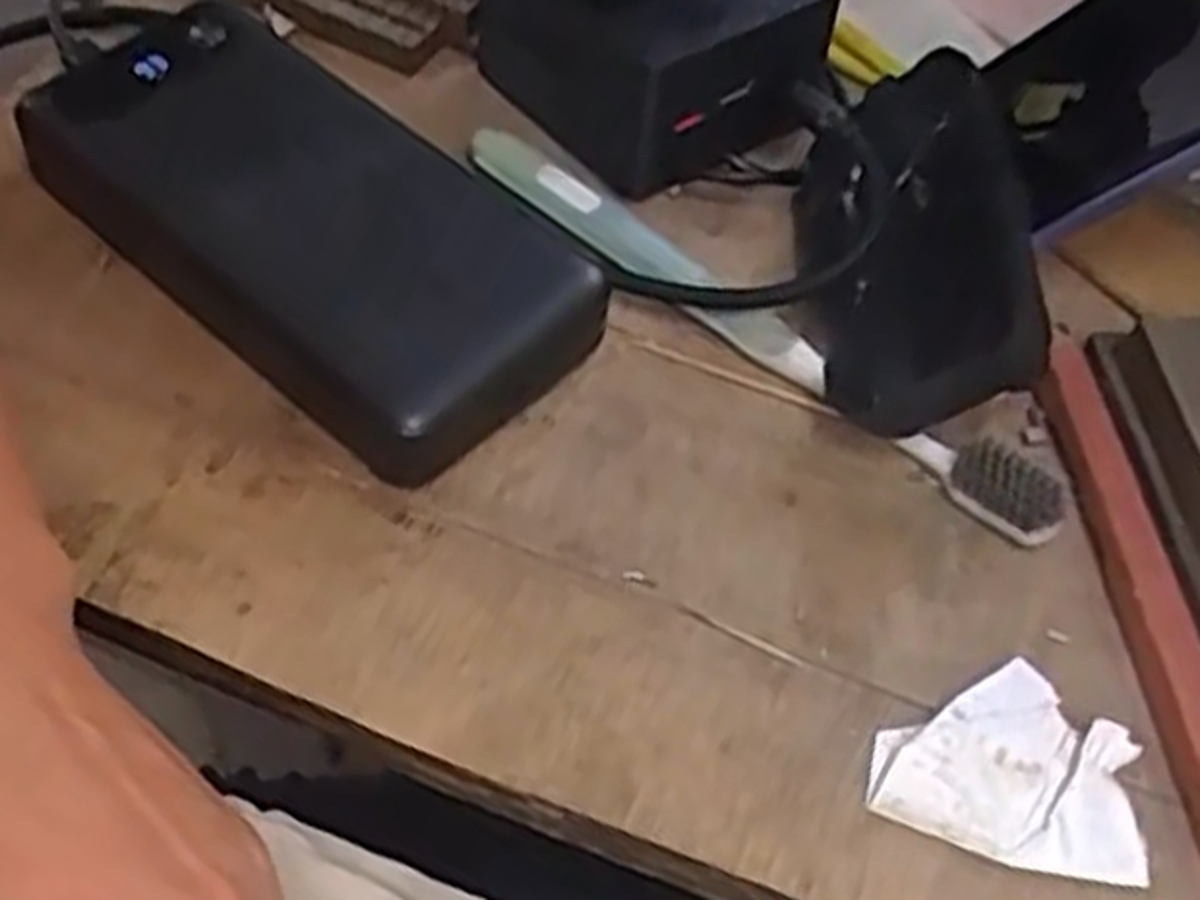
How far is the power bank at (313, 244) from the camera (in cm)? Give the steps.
Edges: (113, 48), (528, 405)
Physical size parallel to the image plane ≈ 13.9 cm
Apparent size = sqrt((528 - 113)^2 + (405 - 48)^2) = 547 px
Focal length ≈ 1400 px
Depth = focal length * physical size / apparent size = 1400 * 13.9 / 547 = 35.6 cm
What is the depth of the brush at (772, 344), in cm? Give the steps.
Edges: (475, 135), (1061, 527)
Physical size parallel to the image plane ≈ 17.9 cm
Apparent size = sqrt((1061 - 475)^2 + (527 - 135)^2) = 705 px
Depth = focal length * physical size / apparent size = 1400 * 17.9 / 705 = 35.5 cm
